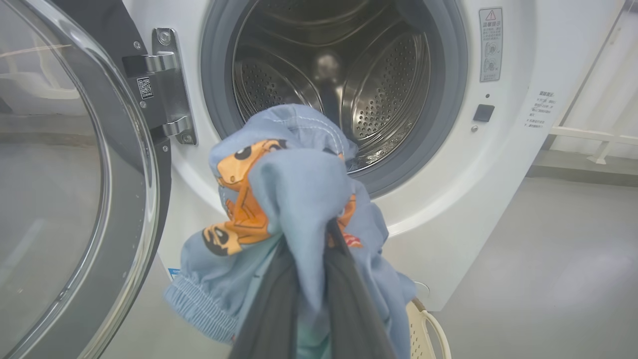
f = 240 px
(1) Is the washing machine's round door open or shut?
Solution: open
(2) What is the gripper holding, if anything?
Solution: a light blue garment
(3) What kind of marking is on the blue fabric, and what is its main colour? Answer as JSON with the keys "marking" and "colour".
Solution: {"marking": "cartoon print", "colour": "orange"}
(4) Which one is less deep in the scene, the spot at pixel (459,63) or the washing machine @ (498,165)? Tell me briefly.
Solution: Looks like the spot at pixel (459,63).
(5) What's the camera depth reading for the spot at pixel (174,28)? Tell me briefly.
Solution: About 11.1 inches from the camera.
